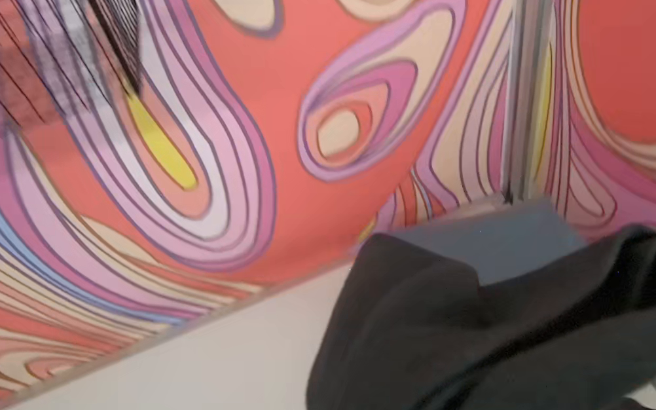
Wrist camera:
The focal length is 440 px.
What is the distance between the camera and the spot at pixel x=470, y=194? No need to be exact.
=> 70 centimetres
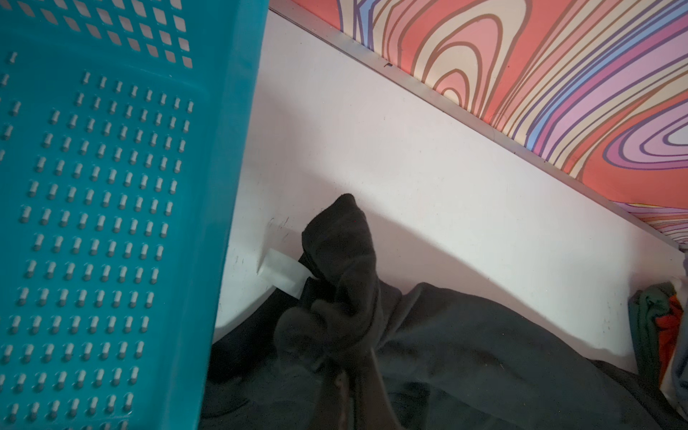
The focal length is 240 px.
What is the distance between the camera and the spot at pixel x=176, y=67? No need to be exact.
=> 18 centimetres
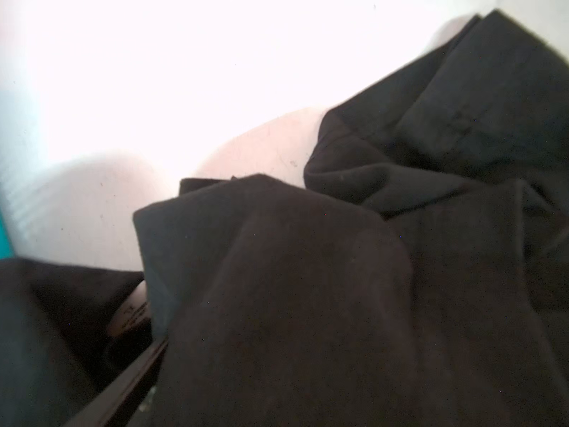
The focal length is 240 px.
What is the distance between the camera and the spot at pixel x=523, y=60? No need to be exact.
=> 9 centimetres
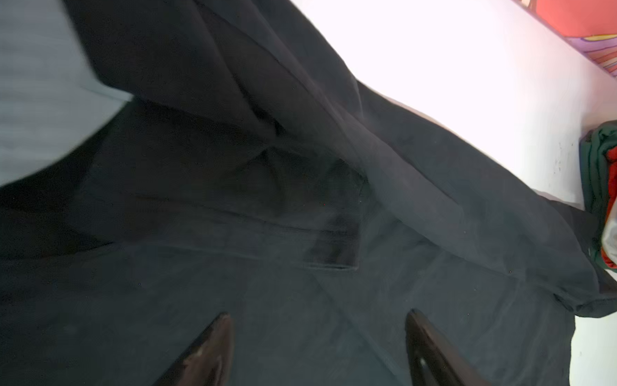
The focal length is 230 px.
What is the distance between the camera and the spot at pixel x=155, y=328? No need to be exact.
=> 14 centimetres
